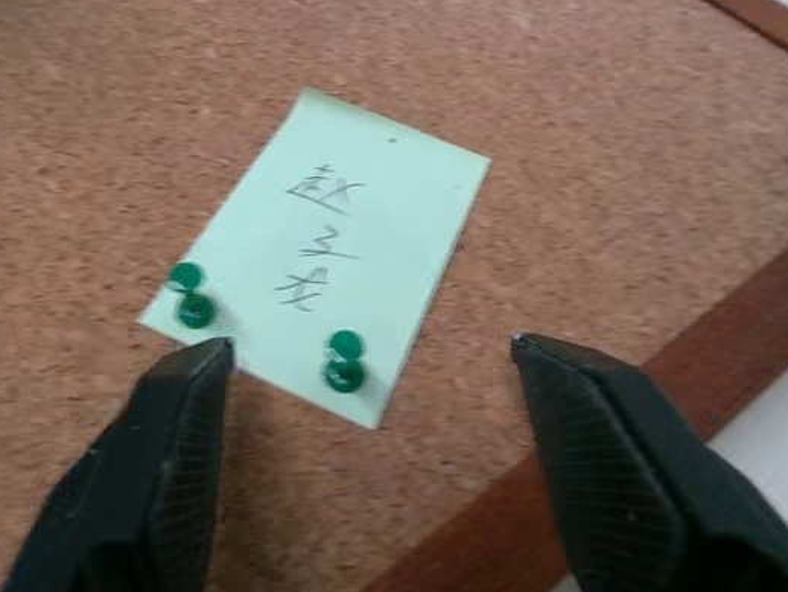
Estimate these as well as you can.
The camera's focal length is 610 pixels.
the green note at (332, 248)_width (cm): 5.1
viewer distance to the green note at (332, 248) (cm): 13.1
